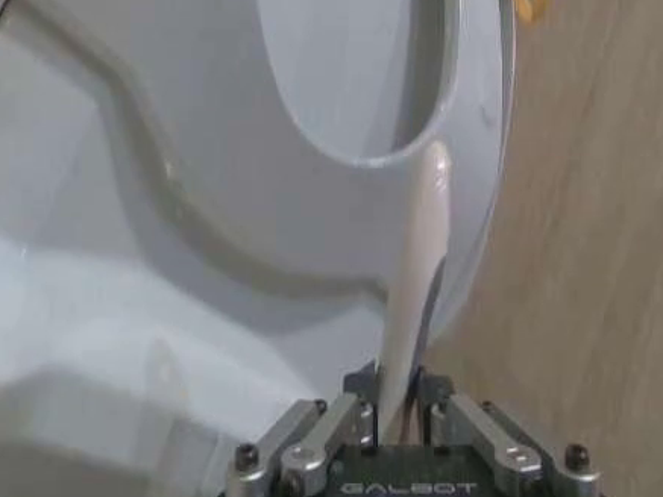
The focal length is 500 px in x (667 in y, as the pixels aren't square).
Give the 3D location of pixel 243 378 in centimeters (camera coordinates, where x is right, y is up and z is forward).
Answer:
(-6.0, -6.7, 35.2)

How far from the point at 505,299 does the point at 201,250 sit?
0.560 m

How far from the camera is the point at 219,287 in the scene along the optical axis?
1.232 ft

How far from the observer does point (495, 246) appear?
827 mm

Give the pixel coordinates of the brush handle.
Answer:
[416, 265]

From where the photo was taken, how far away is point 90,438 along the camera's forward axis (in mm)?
277

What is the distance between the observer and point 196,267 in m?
0.362

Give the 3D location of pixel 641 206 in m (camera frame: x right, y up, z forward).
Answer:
(0.438, 0.044, 0.660)

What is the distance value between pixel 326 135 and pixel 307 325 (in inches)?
4.94

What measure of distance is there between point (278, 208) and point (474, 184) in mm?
180

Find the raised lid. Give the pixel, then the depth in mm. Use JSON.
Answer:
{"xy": [481, 168], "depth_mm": 437}

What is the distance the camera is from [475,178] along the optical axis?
1.416ft

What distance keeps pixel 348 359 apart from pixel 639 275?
0.457 m

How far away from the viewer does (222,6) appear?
0.294 m

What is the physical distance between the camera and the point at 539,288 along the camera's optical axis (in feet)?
2.412

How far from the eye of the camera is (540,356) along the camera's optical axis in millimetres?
697

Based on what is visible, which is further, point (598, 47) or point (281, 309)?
point (598, 47)

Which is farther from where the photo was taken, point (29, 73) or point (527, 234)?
point (527, 234)

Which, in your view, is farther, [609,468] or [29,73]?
[609,468]
